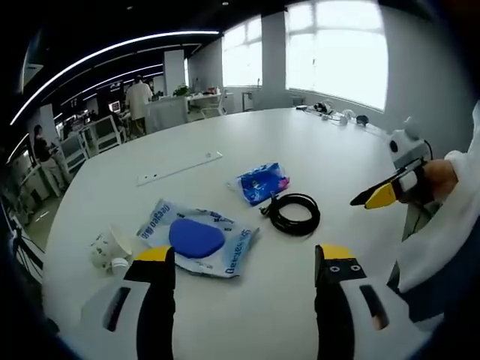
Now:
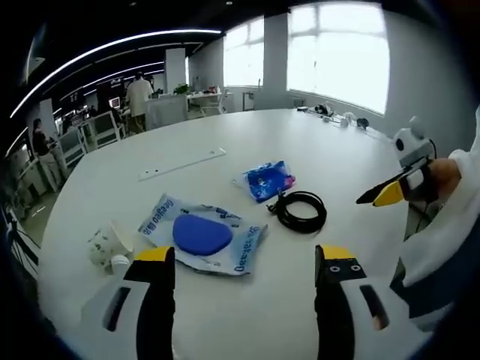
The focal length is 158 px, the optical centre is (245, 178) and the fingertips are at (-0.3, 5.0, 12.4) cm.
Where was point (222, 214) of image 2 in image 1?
[216, 217]
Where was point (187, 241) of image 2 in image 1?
[182, 245]
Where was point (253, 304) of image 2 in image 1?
[243, 305]
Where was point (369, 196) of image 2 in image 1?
[362, 197]
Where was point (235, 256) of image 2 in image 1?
[227, 259]
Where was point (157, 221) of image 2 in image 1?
[155, 225]
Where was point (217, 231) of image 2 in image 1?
[210, 234]
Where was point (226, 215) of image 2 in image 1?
[220, 219]
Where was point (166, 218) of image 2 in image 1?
[163, 222]
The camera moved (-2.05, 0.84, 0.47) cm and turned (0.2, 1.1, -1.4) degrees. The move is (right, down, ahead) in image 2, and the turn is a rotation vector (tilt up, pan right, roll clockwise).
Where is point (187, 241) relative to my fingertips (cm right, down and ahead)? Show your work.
Match in image 1: (182, 245)
Lens distortion: too large to triangulate
Depth by eye ~ 22.9 cm
Right of the camera ~ -9.4 cm
Down from the camera ~ 10.3 cm
Offset = (right, down, depth) - fingertips = (-9.4, 10.3, 22.9) - (-0.3, 5.0, 12.4) = (-9.1, 5.3, 10.5) cm
Between the fingers? no
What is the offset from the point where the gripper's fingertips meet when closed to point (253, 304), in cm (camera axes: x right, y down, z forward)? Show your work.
Match in image 1: (243, 305)
Lens distortion: too large to triangulate
Depth by eye ~ 16.0 cm
Right of the camera ~ 1.1 cm
Down from the camera ~ 16.6 cm
Offset = (right, down, depth) - fingertips = (1.1, 16.6, 16.0) - (-0.3, 5.0, 12.4) = (1.4, 11.6, 3.6) cm
Between the fingers? no
